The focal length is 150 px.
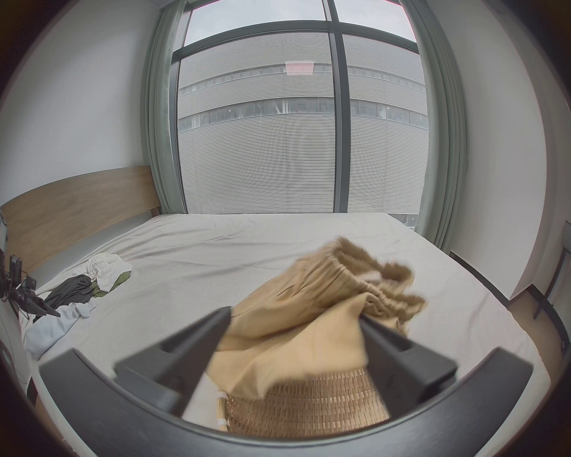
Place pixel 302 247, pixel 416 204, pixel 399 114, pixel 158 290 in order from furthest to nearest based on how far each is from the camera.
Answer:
pixel 416 204, pixel 399 114, pixel 302 247, pixel 158 290

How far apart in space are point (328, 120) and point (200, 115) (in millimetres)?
1057

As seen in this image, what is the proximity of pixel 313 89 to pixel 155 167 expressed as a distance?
4.726 feet

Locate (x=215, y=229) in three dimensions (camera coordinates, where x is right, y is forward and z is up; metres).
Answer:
(-0.394, 0.834, -0.002)

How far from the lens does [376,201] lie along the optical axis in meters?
1.062

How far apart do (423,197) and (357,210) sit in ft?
1.872

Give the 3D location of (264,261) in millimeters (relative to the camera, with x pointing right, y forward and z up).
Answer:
(-70, 526, -110)

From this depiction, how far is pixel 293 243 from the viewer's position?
0.650 meters

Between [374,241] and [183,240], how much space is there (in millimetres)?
922

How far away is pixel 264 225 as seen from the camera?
87.1 cm

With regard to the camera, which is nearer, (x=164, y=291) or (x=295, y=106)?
(x=164, y=291)

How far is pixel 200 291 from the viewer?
38.4 centimetres

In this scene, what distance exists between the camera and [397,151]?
0.907 m

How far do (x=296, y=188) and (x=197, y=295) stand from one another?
1.017m

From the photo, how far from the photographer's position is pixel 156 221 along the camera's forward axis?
101.8 cm

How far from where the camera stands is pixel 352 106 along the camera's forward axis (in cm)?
85.1

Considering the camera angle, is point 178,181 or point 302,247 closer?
point 302,247

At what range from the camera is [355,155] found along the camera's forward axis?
971 millimetres

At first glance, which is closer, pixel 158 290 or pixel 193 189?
pixel 158 290

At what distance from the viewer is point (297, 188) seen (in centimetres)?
119.0

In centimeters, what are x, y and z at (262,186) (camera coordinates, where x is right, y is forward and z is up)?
(-18.2, 120.3, 34.0)

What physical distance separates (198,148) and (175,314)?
1317mm

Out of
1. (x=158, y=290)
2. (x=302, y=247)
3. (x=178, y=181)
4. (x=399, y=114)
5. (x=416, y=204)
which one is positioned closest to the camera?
(x=158, y=290)
